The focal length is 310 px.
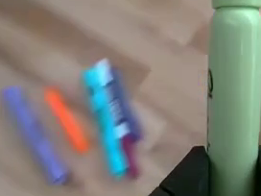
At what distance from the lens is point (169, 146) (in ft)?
1.121

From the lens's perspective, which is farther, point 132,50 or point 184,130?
point 132,50

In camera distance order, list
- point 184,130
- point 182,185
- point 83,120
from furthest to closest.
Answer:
1. point 83,120
2. point 184,130
3. point 182,185

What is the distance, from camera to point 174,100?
34.9cm

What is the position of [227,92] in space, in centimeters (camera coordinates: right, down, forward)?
(2.7, -0.2, 8.4)

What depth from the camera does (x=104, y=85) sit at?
35.7 centimetres

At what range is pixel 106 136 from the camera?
1.133 ft

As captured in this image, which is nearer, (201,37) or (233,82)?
(233,82)

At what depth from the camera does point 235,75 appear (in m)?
0.082

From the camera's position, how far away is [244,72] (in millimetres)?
82

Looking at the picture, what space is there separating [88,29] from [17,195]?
202 mm

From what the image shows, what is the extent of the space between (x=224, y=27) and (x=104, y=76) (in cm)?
28.4

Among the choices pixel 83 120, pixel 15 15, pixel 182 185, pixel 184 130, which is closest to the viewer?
pixel 182 185

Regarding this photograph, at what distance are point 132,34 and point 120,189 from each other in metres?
0.176

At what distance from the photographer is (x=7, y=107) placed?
395mm

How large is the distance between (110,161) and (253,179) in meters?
0.264

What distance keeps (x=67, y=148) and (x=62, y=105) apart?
0.049m

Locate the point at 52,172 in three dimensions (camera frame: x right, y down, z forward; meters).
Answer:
(-0.080, 0.079, 0.353)

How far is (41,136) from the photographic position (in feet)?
1.204

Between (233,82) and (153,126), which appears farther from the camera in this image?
(153,126)

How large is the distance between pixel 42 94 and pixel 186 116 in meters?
0.167

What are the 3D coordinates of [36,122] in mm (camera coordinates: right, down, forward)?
(-100, 28, 378)

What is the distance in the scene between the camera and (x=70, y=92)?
380 mm
